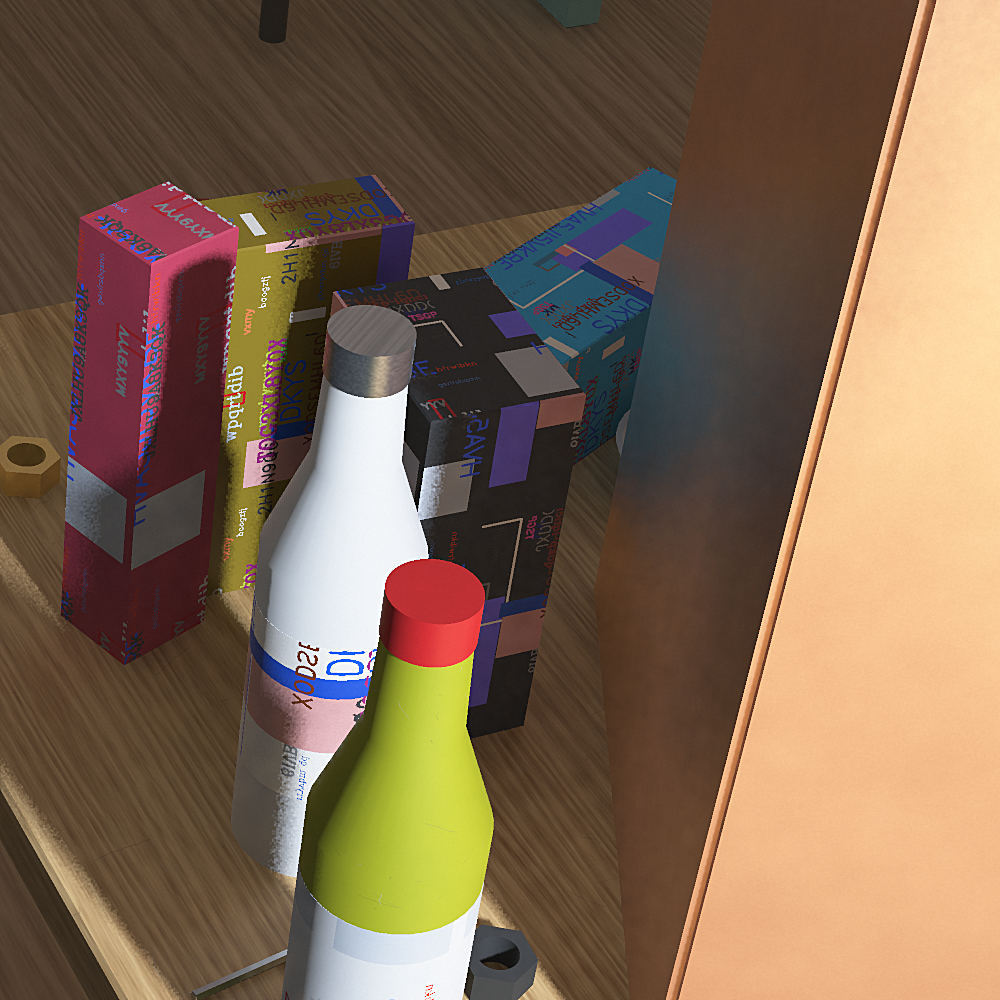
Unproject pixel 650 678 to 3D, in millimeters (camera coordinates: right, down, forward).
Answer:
(56, 67, 1023)

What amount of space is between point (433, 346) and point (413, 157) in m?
1.632

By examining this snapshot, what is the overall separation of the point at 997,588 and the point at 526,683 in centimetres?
31.4

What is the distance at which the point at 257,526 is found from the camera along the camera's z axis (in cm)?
114.0

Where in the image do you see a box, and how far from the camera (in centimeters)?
(145,417), 103.6 centimeters

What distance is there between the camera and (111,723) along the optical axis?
1084mm

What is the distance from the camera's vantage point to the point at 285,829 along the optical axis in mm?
1019

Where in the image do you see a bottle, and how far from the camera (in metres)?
(399,812), 0.839 metres

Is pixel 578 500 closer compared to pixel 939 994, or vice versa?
pixel 939 994

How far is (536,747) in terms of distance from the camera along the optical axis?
3.630 feet

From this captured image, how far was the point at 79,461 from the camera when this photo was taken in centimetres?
107.5

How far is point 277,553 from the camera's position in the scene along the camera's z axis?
954 mm

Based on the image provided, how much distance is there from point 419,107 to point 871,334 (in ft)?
6.507

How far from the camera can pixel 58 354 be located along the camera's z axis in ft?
4.176

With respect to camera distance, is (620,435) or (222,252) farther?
(620,435)

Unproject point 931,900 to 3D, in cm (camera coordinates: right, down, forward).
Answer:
(14.2, 13.2, 90.4)

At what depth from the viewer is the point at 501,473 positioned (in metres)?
1.018

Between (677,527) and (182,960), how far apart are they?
23.8 centimetres

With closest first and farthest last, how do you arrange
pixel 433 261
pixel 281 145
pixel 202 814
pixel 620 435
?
pixel 202 814
pixel 620 435
pixel 433 261
pixel 281 145
